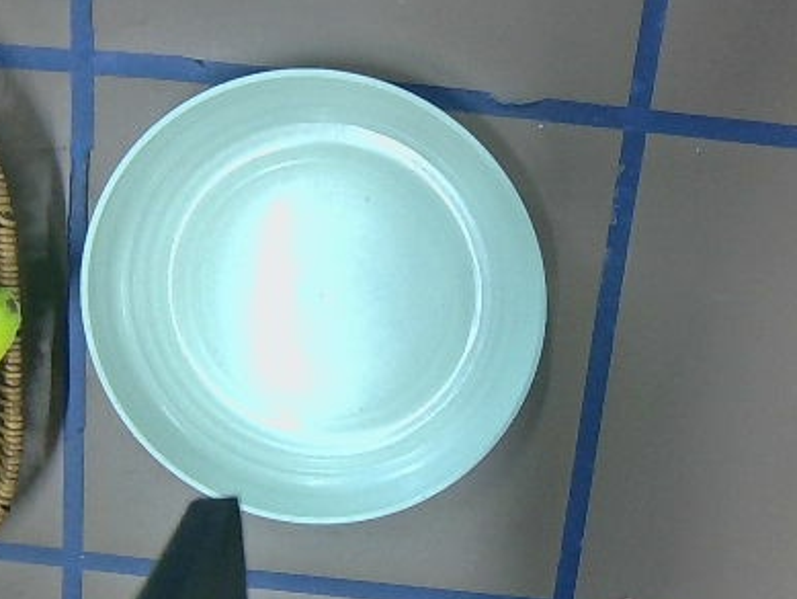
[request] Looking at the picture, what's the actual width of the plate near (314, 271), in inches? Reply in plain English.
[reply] The physical width of the plate near (314, 271) comes out to 7.7 inches.
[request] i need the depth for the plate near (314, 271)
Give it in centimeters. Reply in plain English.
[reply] Looking through the camera, the plate near (314, 271) is about 42.2 centimeters away.
